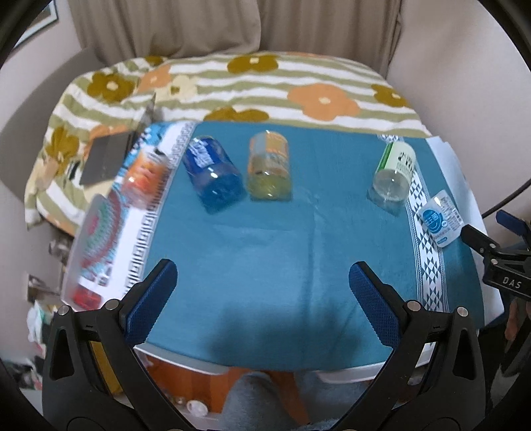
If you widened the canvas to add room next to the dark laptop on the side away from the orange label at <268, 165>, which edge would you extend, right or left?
left

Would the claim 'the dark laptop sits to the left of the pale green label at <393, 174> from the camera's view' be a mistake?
no

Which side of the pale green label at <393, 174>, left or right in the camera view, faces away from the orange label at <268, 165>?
right

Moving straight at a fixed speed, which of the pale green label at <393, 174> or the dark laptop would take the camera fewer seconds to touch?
the pale green label

